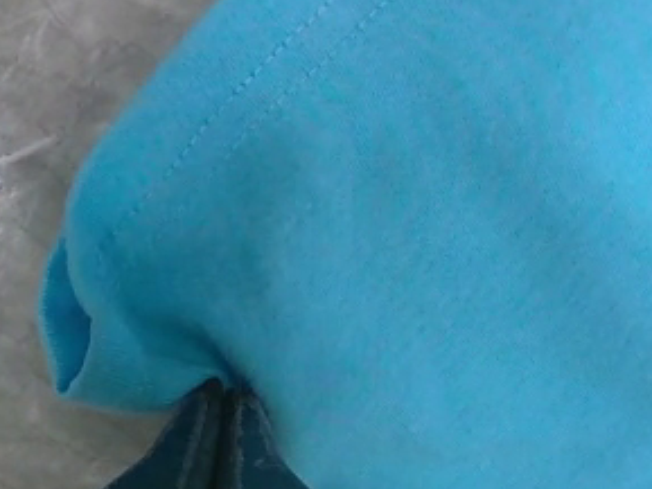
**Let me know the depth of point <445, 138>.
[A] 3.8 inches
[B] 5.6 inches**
B

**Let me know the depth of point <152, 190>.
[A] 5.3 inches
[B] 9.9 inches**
A

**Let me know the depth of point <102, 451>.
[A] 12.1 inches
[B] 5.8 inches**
B

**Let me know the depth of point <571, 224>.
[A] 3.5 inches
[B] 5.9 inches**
B

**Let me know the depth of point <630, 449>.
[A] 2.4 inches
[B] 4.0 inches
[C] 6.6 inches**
C

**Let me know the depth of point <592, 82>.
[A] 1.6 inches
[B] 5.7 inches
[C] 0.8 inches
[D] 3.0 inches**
B

